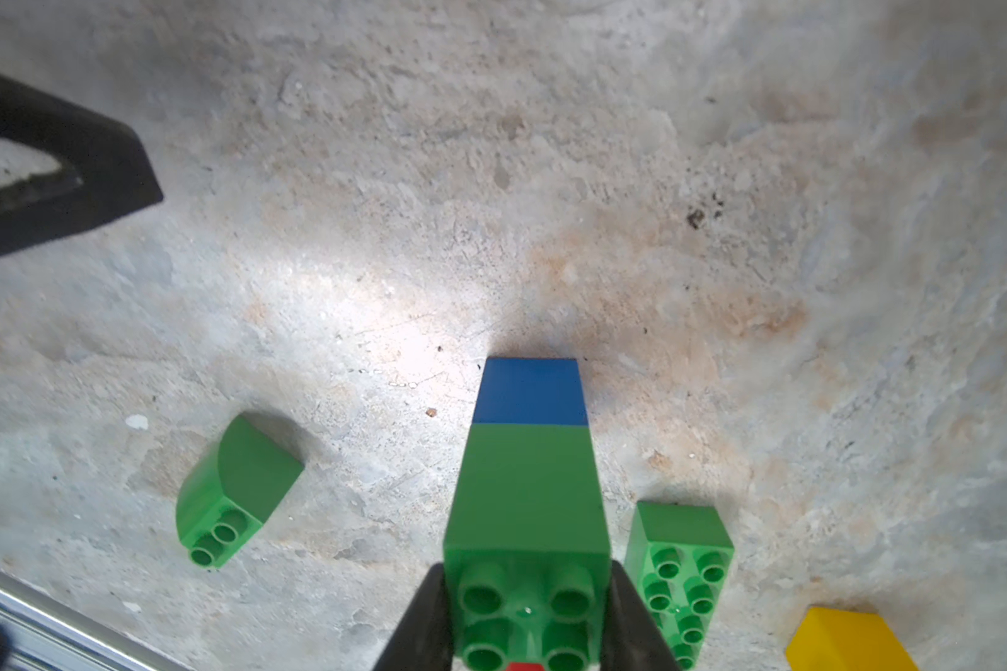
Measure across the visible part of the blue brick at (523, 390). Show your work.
Real size ≈ 3.1 cm
Opposite edges: (479, 390), (582, 392)
Apparent size = √((582 - 479)² + (392 - 390)²) = 103 px
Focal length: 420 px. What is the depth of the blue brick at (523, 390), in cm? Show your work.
Depth = focal length · real size / apparent size = 420 · 3.1 / 103 = 12.6 cm
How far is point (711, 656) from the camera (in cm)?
20.5
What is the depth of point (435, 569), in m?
0.091
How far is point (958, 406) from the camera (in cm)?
14.8
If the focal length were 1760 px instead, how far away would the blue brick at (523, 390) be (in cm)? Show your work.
Depth = focal length · real size / apparent size = 1760 · 3.1 / 103 = 53.0 cm
